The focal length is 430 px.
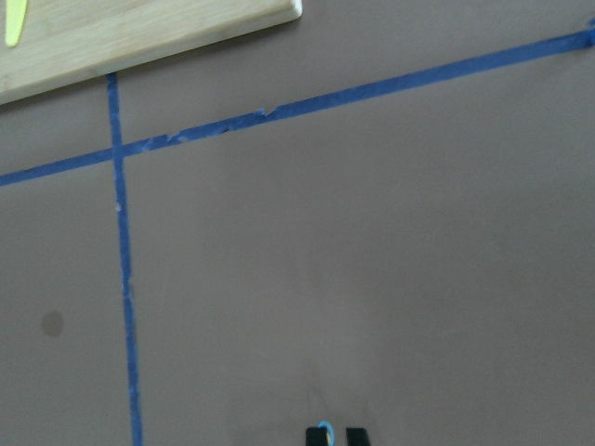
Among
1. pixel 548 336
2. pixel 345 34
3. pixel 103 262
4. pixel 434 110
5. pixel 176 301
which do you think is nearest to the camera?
pixel 548 336

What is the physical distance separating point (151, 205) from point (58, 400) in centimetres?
17.9

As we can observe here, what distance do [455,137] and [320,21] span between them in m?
0.124

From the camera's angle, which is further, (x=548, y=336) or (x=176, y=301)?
(x=176, y=301)

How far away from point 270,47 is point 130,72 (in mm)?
120

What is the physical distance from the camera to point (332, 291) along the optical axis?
0.287 metres

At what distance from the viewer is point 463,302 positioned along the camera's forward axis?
0.263 meters

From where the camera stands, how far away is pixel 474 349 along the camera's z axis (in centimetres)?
26.0

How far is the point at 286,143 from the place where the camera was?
0.302m

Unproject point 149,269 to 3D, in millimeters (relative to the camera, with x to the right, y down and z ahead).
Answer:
(-115, 37, 330)

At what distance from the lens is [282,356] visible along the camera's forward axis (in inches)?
11.63

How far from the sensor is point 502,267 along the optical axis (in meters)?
0.258

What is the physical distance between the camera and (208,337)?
1.025 ft

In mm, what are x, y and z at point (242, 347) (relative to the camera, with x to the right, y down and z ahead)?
(-40, 89, 304)

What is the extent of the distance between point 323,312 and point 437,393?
0.280 ft

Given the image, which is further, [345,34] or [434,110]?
[345,34]

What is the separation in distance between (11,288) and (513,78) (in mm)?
421

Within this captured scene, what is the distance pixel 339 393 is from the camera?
0.282m

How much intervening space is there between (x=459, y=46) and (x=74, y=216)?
31.6 centimetres

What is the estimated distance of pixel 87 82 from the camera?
0.357m

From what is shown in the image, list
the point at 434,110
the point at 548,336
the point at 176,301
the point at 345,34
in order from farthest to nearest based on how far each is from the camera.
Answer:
the point at 176,301 > the point at 345,34 > the point at 434,110 > the point at 548,336

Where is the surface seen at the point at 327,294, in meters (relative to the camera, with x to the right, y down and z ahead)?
(0.019, 0.049, 0.288)

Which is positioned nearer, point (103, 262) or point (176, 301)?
point (176, 301)
